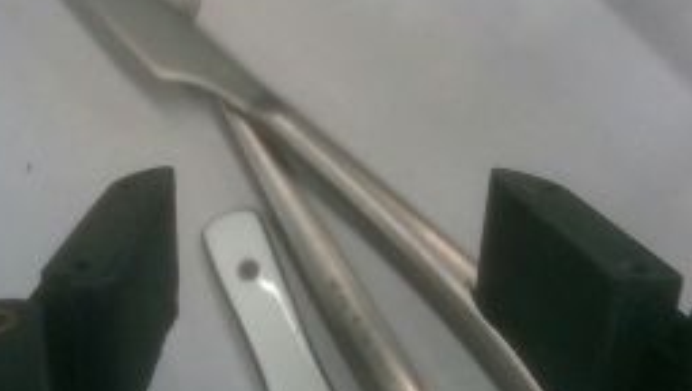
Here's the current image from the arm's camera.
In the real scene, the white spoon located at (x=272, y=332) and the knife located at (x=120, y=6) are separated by 11 cm, point to point.
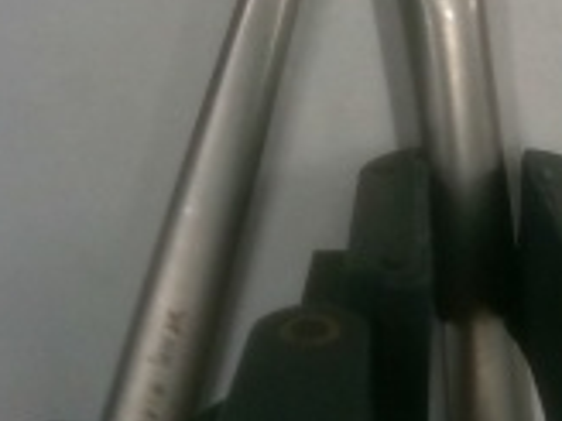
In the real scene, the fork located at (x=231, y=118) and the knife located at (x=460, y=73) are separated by 3 cm, point to point.
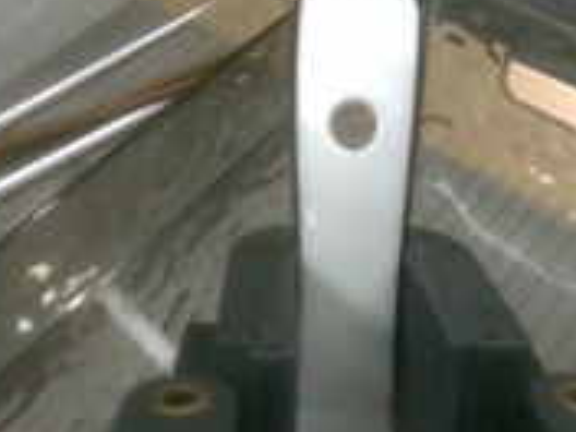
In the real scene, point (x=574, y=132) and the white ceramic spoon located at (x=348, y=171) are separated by 25 cm, point to point.
